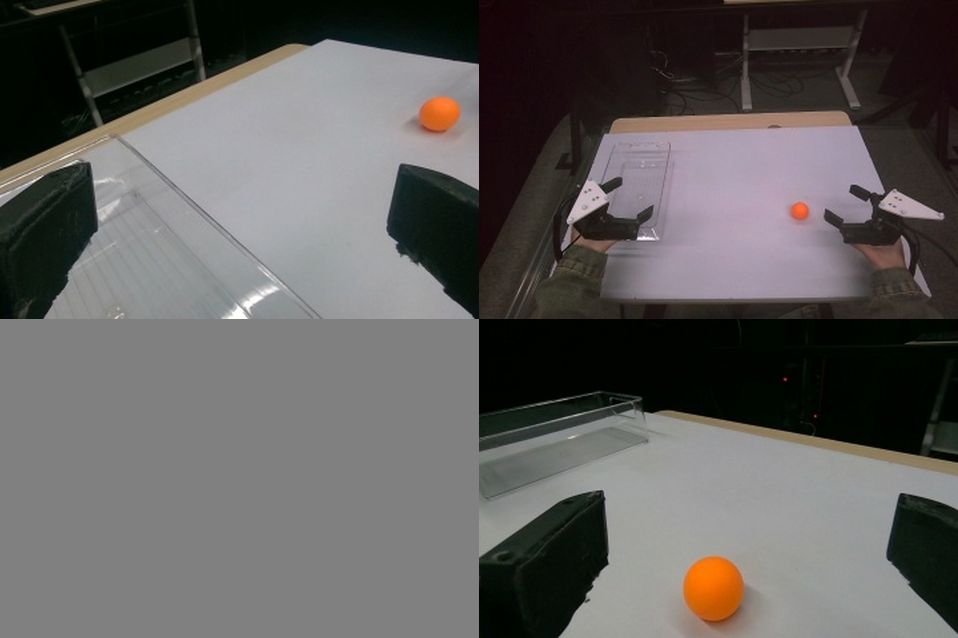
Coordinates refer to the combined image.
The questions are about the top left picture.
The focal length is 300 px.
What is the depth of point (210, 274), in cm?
24.7
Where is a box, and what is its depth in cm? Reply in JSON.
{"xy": [151, 257], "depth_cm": 26.8}
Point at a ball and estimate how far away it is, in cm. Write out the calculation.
Location: (440, 113)
Edges: (439, 97), (439, 131)
Size in the image = 131 - 97 = 34 px
Actual size ≈ 4.0 cm
Depth = focal length * actual size / size in the image = 300 * 4.0 / 34 = 35.3 cm
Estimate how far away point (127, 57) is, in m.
1.815
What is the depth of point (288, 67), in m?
0.581
